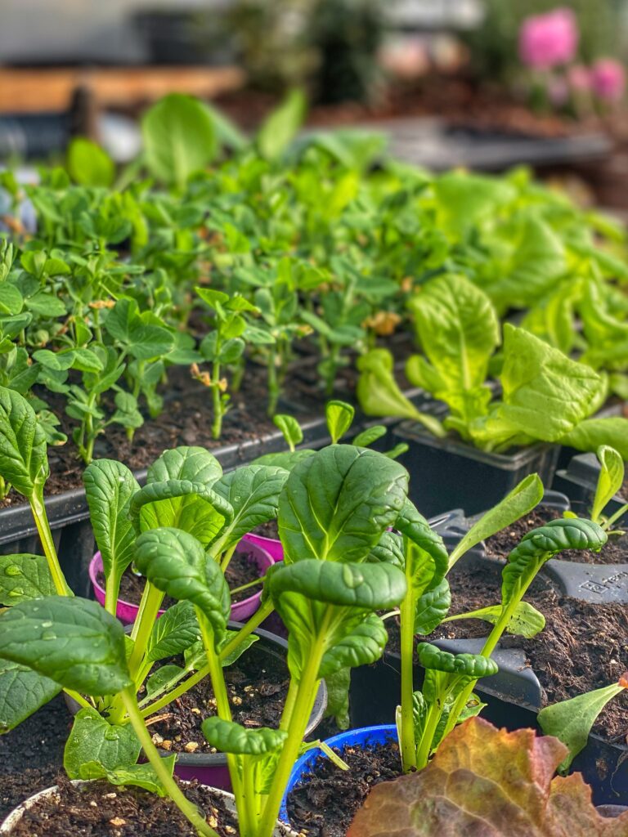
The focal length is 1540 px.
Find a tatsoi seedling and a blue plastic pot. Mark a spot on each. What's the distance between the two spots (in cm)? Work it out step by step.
Tatsoi seedling: pixel (437, 602), depth ≈ 65.0 cm
Blue plastic pot: pixel (339, 744), depth ≈ 66.3 cm
Difference in the image plane ≈ 7.5 cm
Depth difference = 66.3 − 65.0 = 1.3 cm
Total distance = √(difference in the image plane² + depth difference²) = √(7.5² + 1.3²) = 7.6 cm
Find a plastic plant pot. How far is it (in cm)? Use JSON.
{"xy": [217, 762], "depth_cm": 63.6}
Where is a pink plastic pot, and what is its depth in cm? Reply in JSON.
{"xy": [237, 608], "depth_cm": 71.6}
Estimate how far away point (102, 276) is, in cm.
79.1
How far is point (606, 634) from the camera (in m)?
0.69
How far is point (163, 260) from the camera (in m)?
0.85
